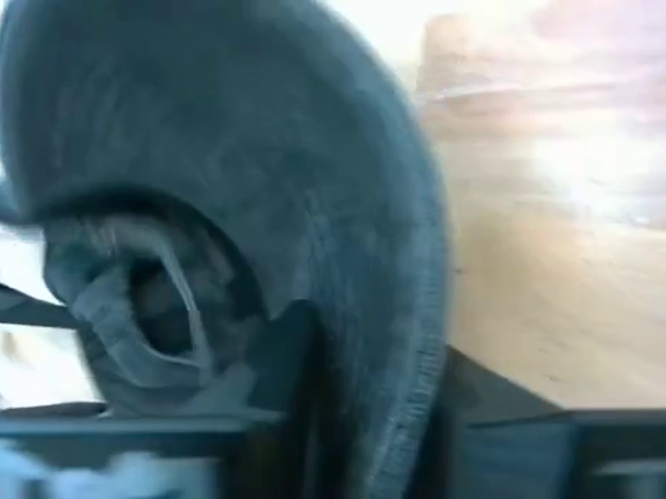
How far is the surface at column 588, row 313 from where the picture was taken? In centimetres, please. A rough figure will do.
10
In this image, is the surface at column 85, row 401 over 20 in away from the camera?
no
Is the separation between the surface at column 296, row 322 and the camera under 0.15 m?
yes
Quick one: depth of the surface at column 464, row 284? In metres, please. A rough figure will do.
0.11
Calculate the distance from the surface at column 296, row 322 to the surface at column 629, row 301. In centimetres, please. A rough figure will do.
7
